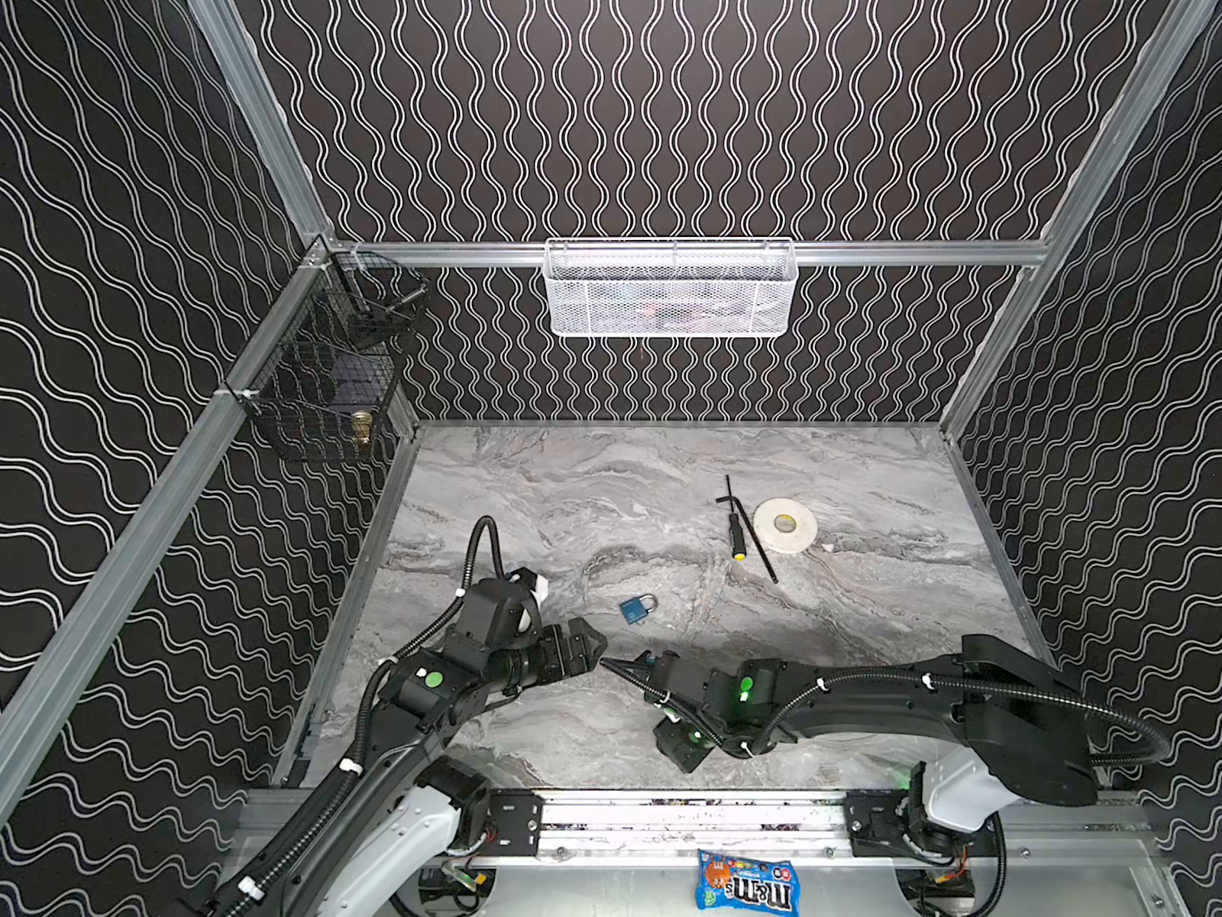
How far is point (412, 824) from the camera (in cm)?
59.3
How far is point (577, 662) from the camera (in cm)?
68.4
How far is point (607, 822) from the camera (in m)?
0.77
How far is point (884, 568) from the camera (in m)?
1.01
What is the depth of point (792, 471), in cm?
114.9
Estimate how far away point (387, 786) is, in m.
0.55
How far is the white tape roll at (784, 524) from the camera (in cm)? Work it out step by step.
Edge pixels: (761, 501), (807, 547)
Real span ≈ 11.8 cm
Span in the image = sqrt((807 - 761)^2 + (547 - 501)^2) = 65 px
Focal length ≈ 570 px
Distance from the camera = focal length * real span / span in the image = 570 * 11.8 / 65 = 103.5 cm
